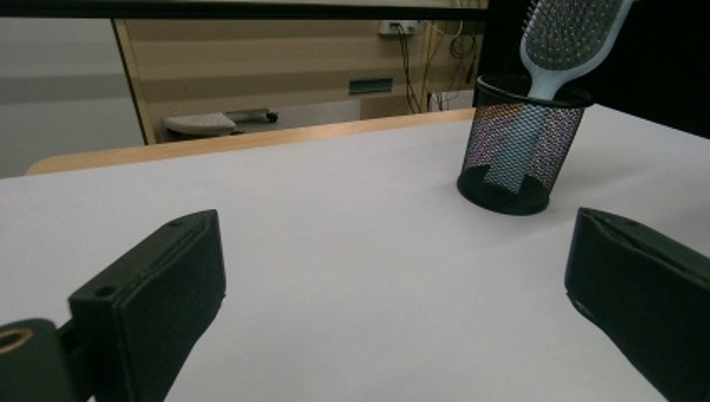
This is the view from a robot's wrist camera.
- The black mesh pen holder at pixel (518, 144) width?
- Around 3.0 inches, I'd say.
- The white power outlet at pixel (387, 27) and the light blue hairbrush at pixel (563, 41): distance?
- About 50.5 inches apart.
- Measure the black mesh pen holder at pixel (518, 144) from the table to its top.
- Its top is 3.8 inches up.
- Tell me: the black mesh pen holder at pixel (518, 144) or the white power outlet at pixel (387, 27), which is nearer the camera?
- The nearer one is the black mesh pen holder.
